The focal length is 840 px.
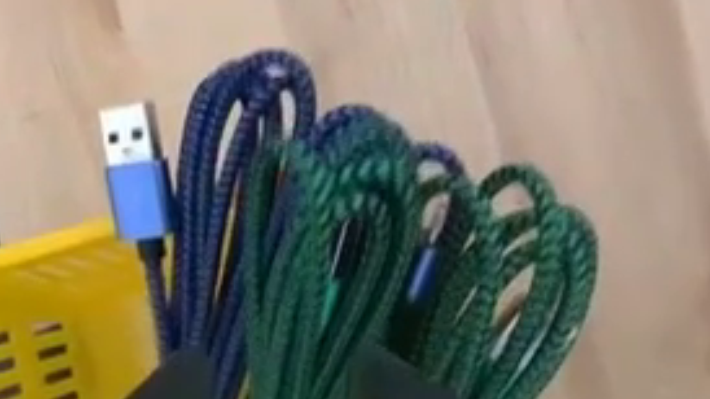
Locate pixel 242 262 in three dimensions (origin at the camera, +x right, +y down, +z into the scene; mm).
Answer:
(-22, 12, 163)

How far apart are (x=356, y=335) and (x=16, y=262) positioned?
0.286 ft

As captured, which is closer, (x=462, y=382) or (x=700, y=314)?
(x=462, y=382)

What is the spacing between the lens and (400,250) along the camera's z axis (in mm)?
148

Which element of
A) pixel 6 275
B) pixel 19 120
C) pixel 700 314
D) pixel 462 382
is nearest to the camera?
pixel 462 382

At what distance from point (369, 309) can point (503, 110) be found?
100 mm

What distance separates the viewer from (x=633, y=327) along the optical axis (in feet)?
0.746

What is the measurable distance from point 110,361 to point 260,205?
10.8cm

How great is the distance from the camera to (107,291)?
233mm

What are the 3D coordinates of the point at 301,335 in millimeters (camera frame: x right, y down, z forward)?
(-10, 24, 149)

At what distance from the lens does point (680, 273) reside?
8.95 inches

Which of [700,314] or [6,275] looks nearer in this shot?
[6,275]

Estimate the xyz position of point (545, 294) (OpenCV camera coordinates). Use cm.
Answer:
(3.3, 1.7, 15.6)

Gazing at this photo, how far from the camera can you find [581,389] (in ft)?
0.749

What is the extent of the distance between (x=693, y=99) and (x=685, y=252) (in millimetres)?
38

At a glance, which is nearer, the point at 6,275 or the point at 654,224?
the point at 6,275

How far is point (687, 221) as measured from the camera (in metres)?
0.228

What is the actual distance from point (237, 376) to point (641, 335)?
0.113 m

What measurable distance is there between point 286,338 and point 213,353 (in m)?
0.026

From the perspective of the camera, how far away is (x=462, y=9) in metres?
0.236

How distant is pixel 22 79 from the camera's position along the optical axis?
0.249m

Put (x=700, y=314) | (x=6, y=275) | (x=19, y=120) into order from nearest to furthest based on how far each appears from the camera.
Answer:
(x=6, y=275)
(x=700, y=314)
(x=19, y=120)

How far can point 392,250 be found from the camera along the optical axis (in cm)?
14.9
